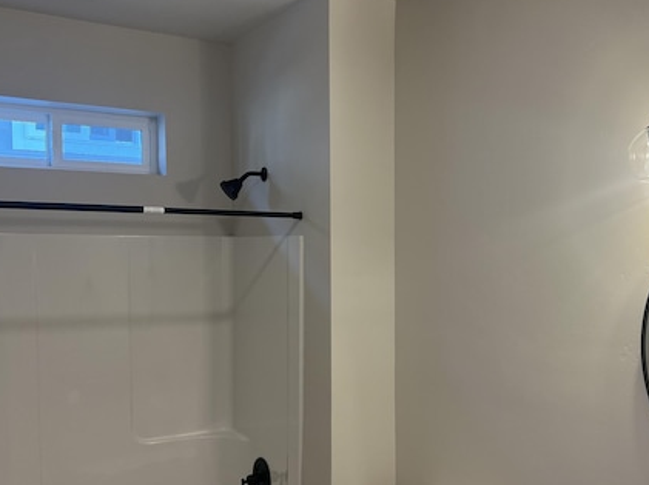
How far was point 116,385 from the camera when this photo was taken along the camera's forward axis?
301cm

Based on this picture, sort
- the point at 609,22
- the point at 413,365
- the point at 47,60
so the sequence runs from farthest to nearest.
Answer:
the point at 47,60 → the point at 413,365 → the point at 609,22

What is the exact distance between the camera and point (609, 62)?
1.80 meters

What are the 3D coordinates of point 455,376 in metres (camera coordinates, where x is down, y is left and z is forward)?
(0.44, -0.43, 2.29)

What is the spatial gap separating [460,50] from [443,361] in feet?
3.32

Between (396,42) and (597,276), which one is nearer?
(597,276)

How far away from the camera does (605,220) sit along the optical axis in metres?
1.80

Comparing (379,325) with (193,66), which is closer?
(379,325)

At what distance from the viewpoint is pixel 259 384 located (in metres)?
2.95

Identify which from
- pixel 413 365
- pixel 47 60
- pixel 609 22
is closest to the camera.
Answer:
pixel 609 22

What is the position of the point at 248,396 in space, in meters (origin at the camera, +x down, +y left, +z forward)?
(0.66, 0.32, 3.06)

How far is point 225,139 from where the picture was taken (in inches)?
128

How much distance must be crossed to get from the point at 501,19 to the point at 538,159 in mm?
458

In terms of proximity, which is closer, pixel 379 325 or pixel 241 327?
pixel 379 325

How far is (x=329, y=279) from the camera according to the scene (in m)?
2.45

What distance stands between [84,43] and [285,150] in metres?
0.96

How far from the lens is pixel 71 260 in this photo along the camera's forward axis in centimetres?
293

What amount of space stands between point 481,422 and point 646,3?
127 centimetres

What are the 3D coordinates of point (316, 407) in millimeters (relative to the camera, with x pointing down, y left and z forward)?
(588, 27, 2528)

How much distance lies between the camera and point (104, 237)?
118 inches

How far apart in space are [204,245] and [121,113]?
2.15 feet

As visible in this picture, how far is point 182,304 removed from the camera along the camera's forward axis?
3.15 metres

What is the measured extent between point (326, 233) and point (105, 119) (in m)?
1.22
